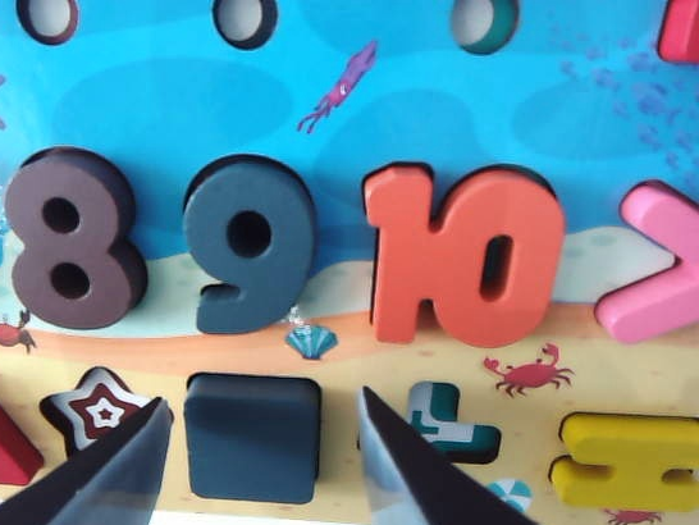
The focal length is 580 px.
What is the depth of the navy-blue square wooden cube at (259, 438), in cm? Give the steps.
Actual size ≈ 3.4 cm
Endpoints: (187, 434), (318, 442)
Size in pixels = √((318 - 187)² + (442 - 434)²) = 131 px
Depth = focal length · actual size / size in pixels = 580 · 3.4 / 131 = 15.1 cm
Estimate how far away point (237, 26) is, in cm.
11.7
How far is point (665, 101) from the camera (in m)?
0.12
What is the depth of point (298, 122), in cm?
12.4
